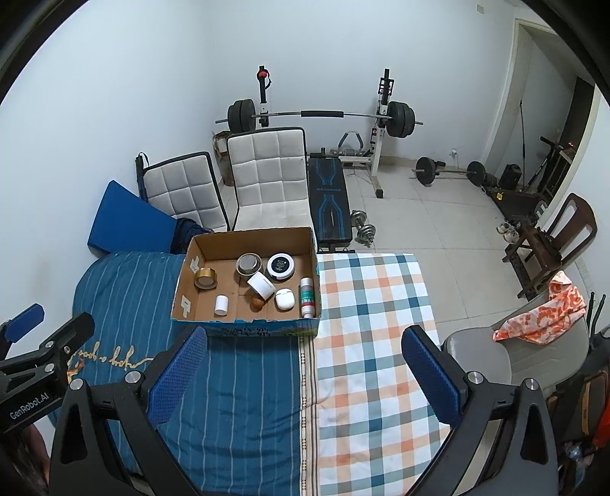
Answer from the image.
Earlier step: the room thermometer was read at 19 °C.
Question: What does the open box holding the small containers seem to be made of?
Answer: Cardboard

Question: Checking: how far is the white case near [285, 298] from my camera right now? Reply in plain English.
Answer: The depth of the white case near [285, 298] is 48.1 centimeters.

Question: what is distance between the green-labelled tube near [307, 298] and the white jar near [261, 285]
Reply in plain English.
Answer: The 3D distance between the green-labelled tube near [307, 298] and the white jar near [261, 285] comes to 9.7 centimeters.

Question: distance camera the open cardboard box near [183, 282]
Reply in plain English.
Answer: The estimated depth of the open cardboard box near [183, 282] from the camera is 43.2 centimeters.

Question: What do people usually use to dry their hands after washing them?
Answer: A towel

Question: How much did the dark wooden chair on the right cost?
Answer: I can't tell the chair's price from the photo.

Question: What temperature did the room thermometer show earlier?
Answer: The room thermometer showed 19 °C.

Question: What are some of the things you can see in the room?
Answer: Barbells, dumbbells, a bench, chairs, a box of small containers, striped and checked cloths

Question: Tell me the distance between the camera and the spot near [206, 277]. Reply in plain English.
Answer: The z-distance from the camera to the spot near [206, 277] is 48.6 centimeters.

